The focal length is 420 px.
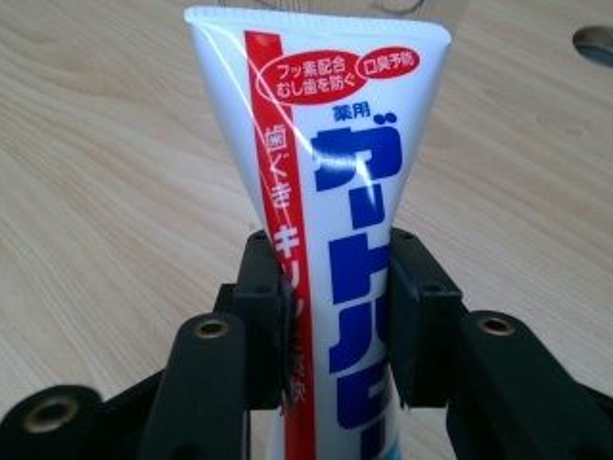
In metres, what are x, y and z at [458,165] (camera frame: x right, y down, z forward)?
(0.093, -0.039, 0.256)

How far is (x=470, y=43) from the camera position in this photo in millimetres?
313

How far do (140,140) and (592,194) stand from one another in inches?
10.91

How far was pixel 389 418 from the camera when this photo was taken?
0.297 feet

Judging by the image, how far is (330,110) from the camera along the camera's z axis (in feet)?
0.251

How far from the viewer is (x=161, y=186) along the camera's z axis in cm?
24.6

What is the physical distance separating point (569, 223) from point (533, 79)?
118 millimetres

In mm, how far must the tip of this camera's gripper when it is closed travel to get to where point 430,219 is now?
140

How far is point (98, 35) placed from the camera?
1.038ft

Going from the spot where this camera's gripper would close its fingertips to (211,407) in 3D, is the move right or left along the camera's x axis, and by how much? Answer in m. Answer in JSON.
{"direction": "left", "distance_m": 0.018}

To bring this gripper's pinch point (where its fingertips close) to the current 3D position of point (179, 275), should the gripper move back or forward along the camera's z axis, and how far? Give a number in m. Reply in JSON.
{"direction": "forward", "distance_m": 0.105}

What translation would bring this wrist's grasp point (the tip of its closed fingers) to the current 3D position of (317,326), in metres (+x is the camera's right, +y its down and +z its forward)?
(-0.004, 0.013, -0.031)

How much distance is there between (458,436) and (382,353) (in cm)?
2.0

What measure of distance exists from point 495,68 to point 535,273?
0.160m

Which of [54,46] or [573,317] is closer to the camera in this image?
[573,317]

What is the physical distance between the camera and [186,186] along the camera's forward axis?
24.6 cm

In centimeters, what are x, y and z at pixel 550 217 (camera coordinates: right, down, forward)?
(13.8, -0.7, 23.8)

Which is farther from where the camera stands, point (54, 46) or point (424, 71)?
point (54, 46)

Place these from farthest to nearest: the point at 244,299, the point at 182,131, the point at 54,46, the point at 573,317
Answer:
the point at 54,46 → the point at 182,131 → the point at 573,317 → the point at 244,299

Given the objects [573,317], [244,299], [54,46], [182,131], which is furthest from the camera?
[54,46]

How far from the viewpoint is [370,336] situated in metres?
0.084

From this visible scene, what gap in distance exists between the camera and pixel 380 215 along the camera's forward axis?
3.20 inches

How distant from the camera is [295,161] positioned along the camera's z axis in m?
0.077

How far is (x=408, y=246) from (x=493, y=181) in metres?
0.188

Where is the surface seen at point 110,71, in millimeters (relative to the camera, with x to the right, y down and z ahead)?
(-142, -114, 296)

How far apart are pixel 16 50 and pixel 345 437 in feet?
1.193

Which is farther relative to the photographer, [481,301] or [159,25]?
[159,25]
